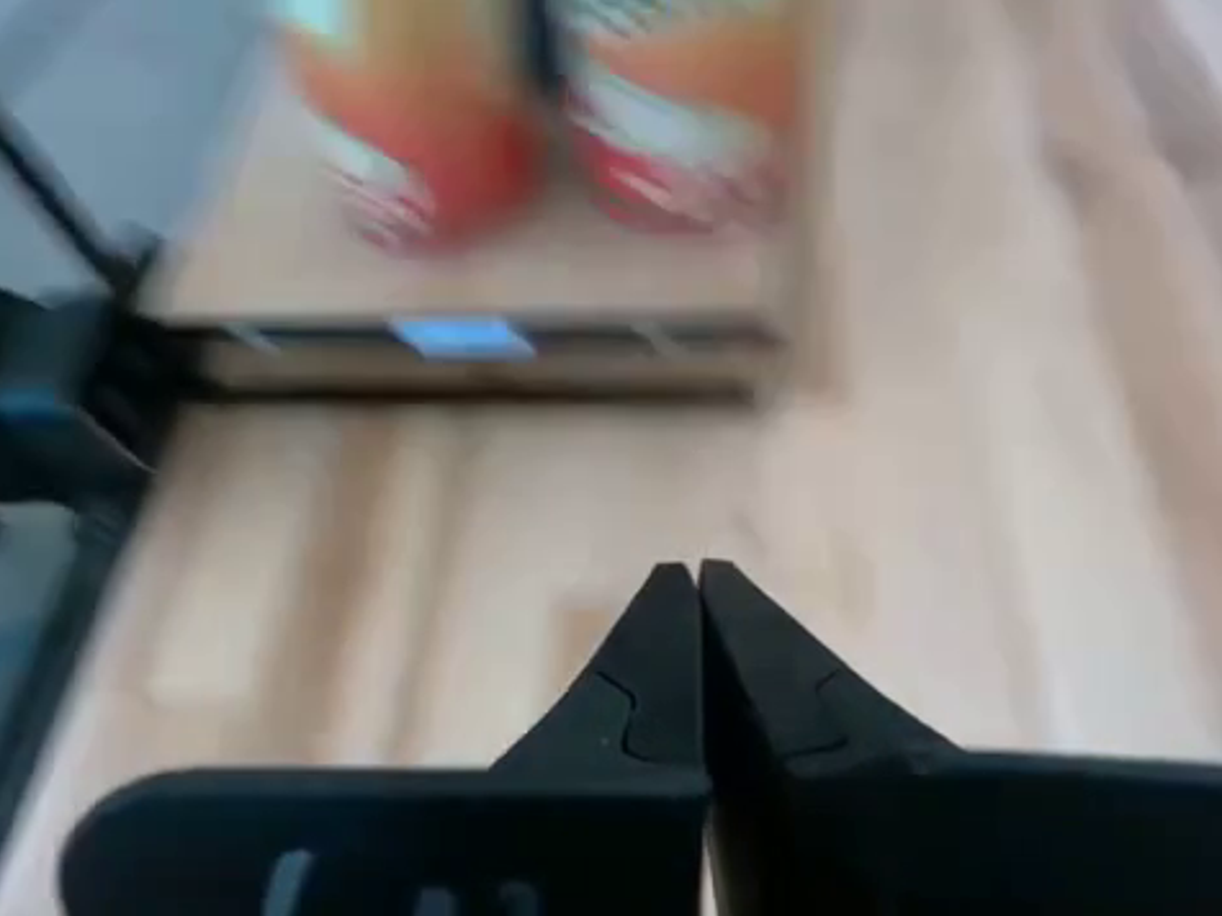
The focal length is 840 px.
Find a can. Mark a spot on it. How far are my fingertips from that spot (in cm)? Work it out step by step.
Where the fingertips would meet: pixel (677, 605), depth: about 10.9 cm
Can: pixel (410, 57), depth: about 21.2 cm
Forward = object depth - fingertip depth = 21.2 - 10.9 = 10.3 cm
Right of the fingertips: about -5.8 cm
Down from the fingertips: about -12.2 cm
Total distance = sqrt(forward^2 + right^2 + down^2) = sqrt(10.3^2 + (-5.8)^2 + (-12.2)^2) = 17.0 cm
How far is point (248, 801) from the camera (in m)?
0.035
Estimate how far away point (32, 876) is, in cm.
21.8
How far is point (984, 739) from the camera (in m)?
0.218
